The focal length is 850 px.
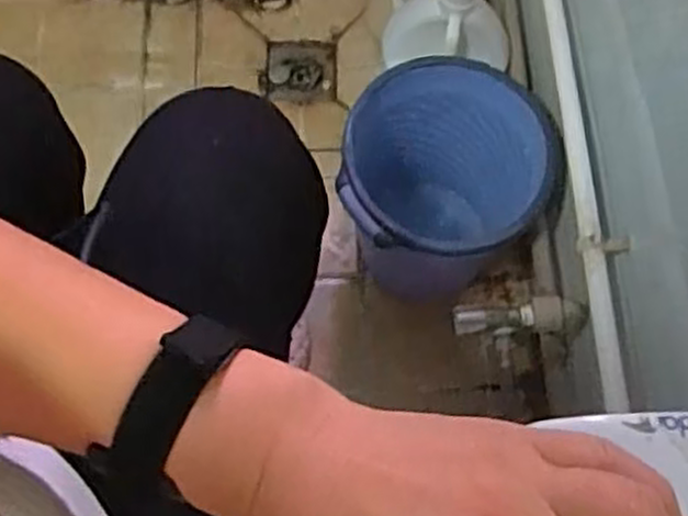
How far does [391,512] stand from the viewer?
0.27 m

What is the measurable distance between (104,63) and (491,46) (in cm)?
52.2

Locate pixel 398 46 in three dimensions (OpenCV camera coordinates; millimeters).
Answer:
(64, -248, 1002)

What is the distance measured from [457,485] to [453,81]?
0.72 m

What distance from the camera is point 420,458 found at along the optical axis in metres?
0.28

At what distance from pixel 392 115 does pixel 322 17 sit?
0.34 m

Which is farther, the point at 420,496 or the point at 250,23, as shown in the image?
the point at 250,23

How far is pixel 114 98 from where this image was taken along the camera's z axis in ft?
3.75

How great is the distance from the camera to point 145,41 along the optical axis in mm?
1218

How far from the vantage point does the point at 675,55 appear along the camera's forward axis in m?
0.97

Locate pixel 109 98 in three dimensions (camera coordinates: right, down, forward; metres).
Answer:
(-0.311, -0.211, 1.139)

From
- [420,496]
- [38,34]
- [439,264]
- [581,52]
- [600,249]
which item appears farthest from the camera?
[38,34]

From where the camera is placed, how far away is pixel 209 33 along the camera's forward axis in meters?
1.24

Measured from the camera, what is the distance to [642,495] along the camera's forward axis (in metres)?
0.25

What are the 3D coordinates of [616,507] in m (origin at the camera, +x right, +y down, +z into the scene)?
(0.082, 0.075, 0.254)

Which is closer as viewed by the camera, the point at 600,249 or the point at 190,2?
the point at 600,249

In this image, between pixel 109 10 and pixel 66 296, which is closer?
pixel 66 296

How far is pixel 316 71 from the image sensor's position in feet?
4.03

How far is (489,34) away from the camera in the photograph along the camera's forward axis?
933 millimetres

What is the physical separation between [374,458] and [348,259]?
0.84 m

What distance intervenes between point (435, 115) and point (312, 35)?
35.1 centimetres

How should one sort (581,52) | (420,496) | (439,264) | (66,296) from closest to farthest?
1. (420,496)
2. (66,296)
3. (581,52)
4. (439,264)

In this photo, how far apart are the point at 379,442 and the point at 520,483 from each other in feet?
0.17
